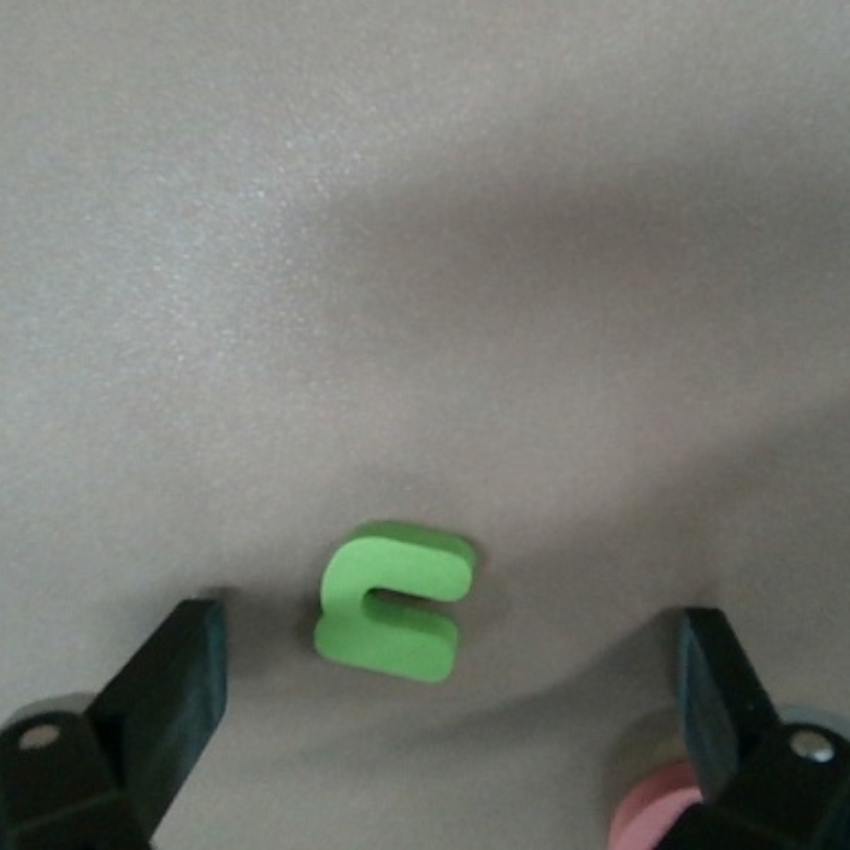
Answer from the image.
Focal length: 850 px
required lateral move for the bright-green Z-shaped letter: left
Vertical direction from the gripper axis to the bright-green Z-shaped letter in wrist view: up
